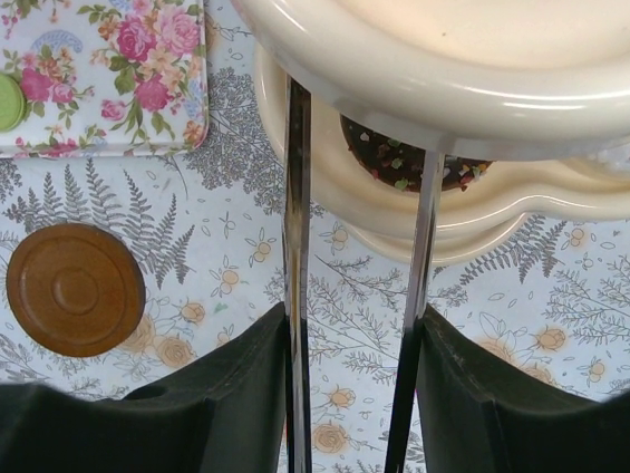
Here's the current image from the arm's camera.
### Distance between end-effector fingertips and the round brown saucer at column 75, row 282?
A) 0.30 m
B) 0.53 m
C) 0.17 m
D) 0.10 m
A

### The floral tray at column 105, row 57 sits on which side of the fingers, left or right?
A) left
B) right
A

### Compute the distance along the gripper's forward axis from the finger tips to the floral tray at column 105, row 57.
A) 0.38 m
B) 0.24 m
B

